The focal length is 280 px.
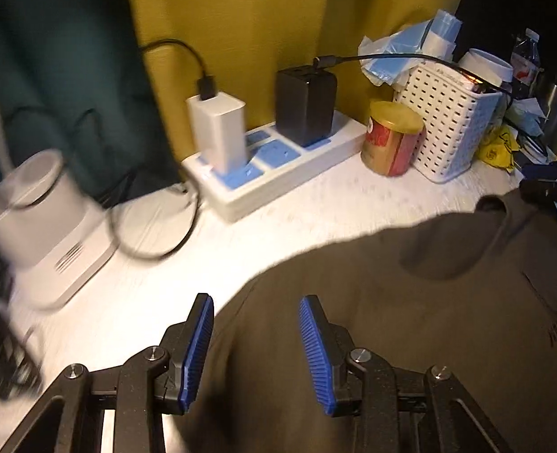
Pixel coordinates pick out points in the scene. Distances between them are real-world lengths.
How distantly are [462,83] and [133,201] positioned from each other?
1.082ft

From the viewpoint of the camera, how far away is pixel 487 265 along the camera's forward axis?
19.8 cm

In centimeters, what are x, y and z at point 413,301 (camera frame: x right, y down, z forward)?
(9.8, 5.3, 17.7)

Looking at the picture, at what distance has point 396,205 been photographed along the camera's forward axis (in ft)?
0.80

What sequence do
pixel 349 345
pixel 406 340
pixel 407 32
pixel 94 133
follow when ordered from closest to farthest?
1. pixel 349 345
2. pixel 406 340
3. pixel 94 133
4. pixel 407 32

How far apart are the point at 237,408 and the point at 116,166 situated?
220 millimetres

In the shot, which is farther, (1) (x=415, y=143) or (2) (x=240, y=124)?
(1) (x=415, y=143)

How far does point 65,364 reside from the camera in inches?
5.10

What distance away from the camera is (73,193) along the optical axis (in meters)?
0.18

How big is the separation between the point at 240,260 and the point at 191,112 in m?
0.12

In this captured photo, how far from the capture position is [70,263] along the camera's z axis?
0.555ft

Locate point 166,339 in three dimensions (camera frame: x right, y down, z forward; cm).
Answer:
(-3.8, 3.9, 8.4)

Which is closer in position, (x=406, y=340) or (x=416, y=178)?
(x=406, y=340)

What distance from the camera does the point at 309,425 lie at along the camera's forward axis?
124mm

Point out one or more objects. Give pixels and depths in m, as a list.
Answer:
- red-and-gold can [391,137]: 0.237 m
- small dark brown T-shirt [461,339]: 0.159 m
- white power strip [276,169]: 0.226 m
- white slotted basket [446,116]: 0.217 m

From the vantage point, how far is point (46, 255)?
168mm

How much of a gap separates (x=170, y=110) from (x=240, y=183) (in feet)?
0.27

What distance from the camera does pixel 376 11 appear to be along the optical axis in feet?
0.71
